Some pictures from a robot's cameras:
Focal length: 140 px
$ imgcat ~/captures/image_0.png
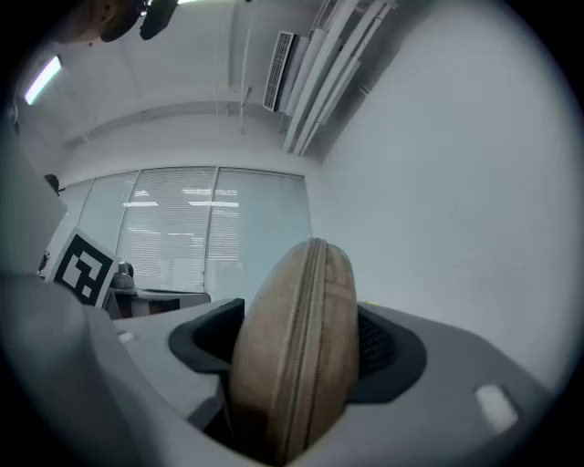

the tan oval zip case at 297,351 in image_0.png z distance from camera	55 mm
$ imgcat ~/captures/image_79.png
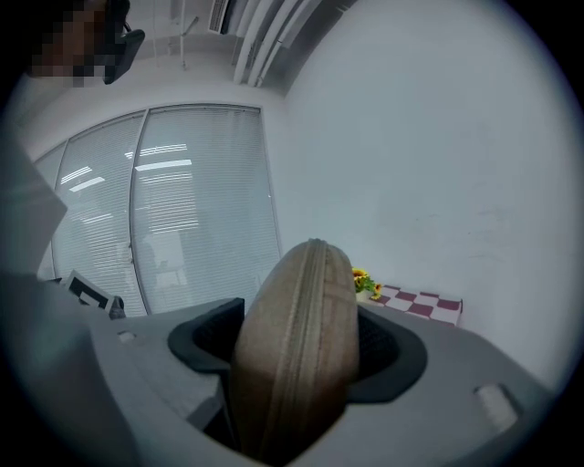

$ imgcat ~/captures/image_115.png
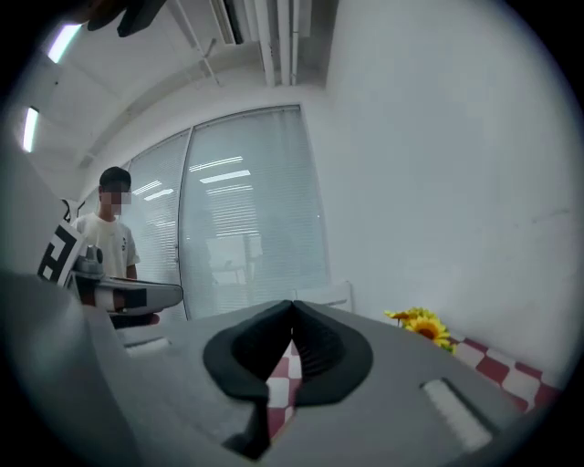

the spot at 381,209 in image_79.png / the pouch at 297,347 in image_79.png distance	691 mm
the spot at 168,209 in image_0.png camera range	1092 mm
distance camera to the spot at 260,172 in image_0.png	1536 mm
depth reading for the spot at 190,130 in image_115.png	961 mm
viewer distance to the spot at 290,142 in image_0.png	1594 mm
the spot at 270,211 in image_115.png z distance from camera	900 mm
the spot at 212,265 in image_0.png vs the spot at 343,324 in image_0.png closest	The spot at 343,324 in image_0.png
